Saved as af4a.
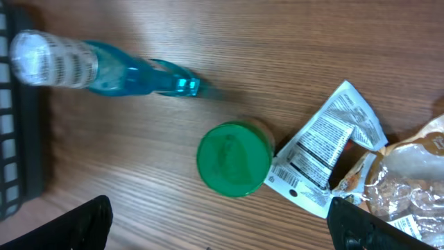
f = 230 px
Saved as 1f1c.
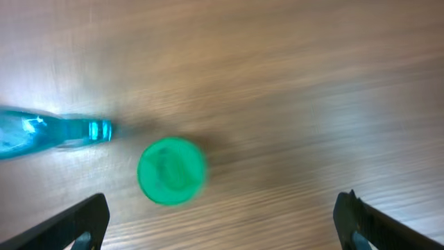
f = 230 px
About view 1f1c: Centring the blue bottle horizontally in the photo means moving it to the right.
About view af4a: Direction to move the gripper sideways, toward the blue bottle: left.
